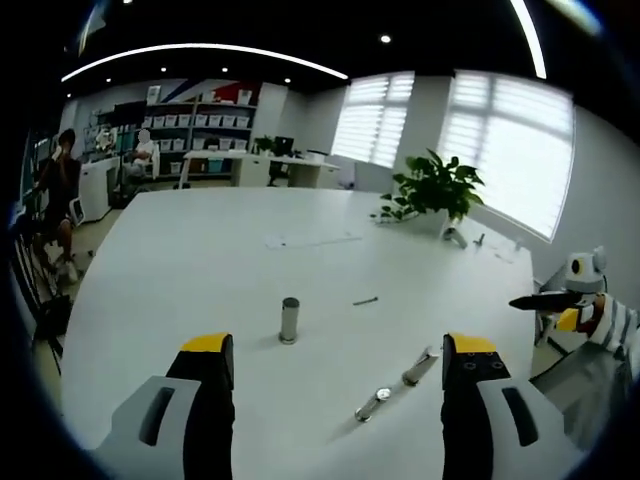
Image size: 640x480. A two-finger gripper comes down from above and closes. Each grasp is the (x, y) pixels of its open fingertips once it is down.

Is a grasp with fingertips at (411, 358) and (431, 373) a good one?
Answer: Yes

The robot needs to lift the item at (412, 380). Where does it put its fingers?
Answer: [[398, 359], [442, 373]]

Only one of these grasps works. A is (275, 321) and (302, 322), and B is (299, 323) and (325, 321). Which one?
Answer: A

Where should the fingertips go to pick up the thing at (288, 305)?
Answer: [[271, 319], [305, 323]]

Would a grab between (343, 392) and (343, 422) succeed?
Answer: No

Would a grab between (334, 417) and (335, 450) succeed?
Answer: No

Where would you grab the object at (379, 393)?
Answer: [[371, 392], [375, 421]]

